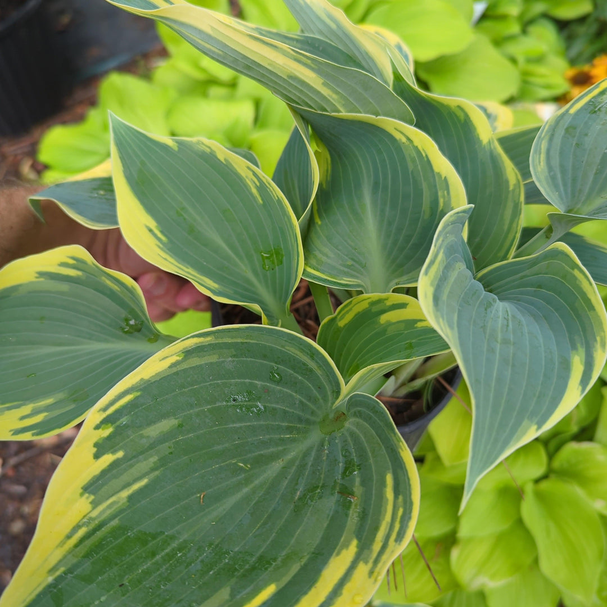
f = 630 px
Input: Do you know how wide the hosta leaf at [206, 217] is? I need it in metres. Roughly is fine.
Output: Just about 0.08m.
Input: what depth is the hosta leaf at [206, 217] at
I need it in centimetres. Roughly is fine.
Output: It's 35cm away.
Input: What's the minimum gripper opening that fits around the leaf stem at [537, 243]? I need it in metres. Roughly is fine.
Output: 0.01m, roughly.
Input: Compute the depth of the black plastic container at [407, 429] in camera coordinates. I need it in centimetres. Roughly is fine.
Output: 39cm.
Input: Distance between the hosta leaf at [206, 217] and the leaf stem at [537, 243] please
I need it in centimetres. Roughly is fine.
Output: I get 20cm.
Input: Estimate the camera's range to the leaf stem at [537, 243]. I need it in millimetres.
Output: Close to 386mm.
